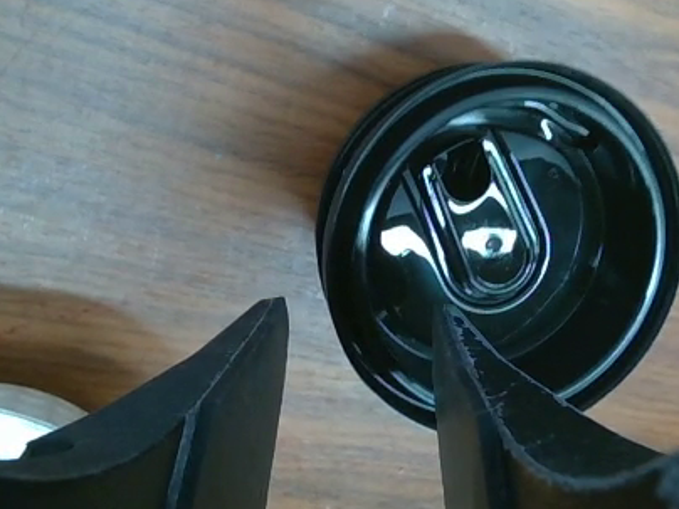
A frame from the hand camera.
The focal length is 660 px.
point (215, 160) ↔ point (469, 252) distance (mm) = 74
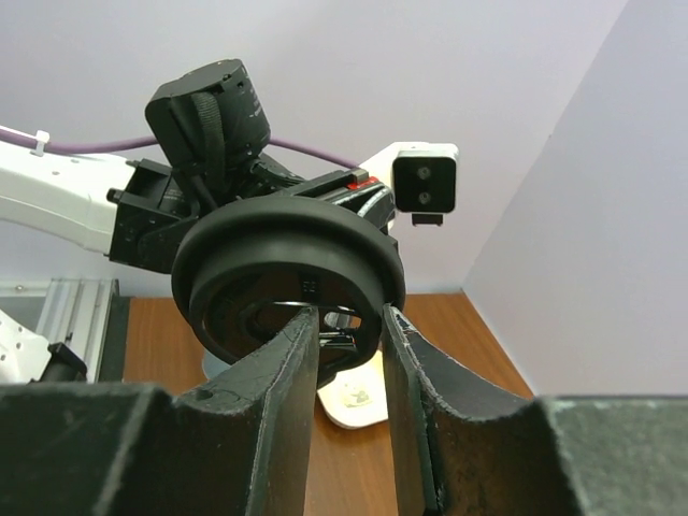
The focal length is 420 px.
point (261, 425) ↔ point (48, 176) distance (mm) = 307
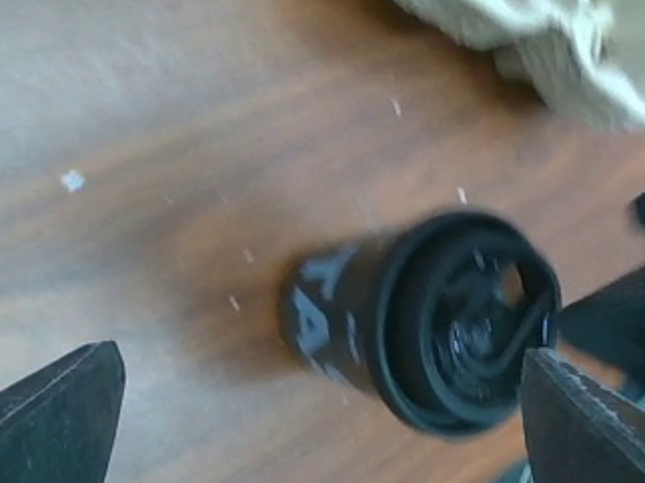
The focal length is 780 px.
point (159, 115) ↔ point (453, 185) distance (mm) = 173
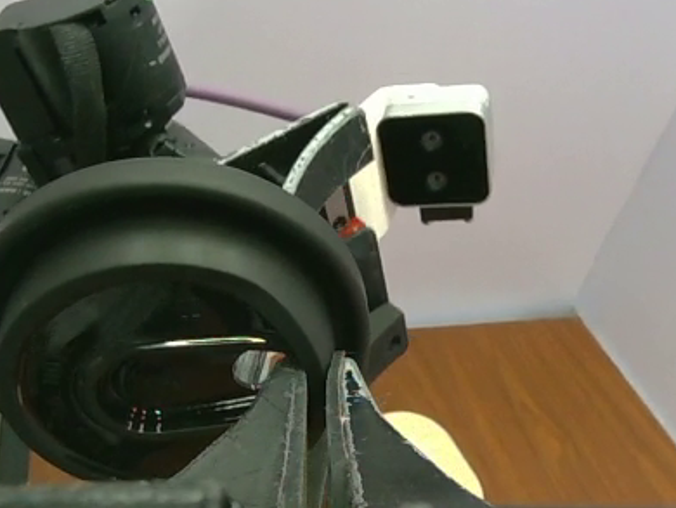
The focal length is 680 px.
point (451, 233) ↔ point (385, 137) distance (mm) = 572
